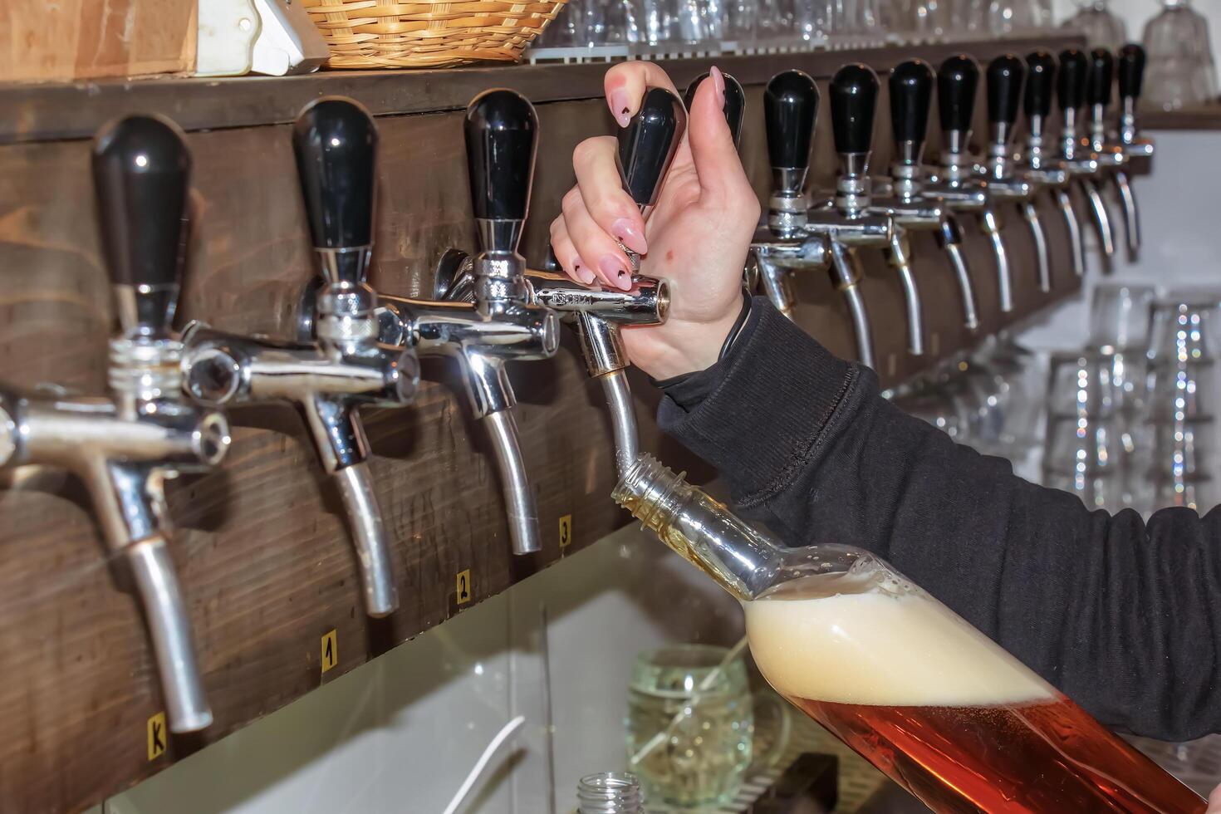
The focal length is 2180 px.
Q1. I want to know how far the spot at pixel x=448, y=449 is from the black tap handle near x=144, y=213. Tell me briefly.
A1. ~0.422 metres

Q2. What distance separates the black tap handle near x=144, y=213 from the camera? Tell me briefly.
A2. Close to 0.868 metres.

Q3. Give me the range from the camera to the spot at pixel x=448, y=449. Tell me briefly.
A3. About 1.267 metres from the camera.

Q4. Camera-to-spot at pixel x=111, y=602 range? Tell me briefly.
A4. The spot at pixel x=111, y=602 sits about 1.043 metres away.

Q5. If you measured straight from the spot at pixel x=385, y=447 to the spot at pixel x=111, y=602 with a ruler, what would you get? Tell me briefly.
A5. 0.215 metres or so.

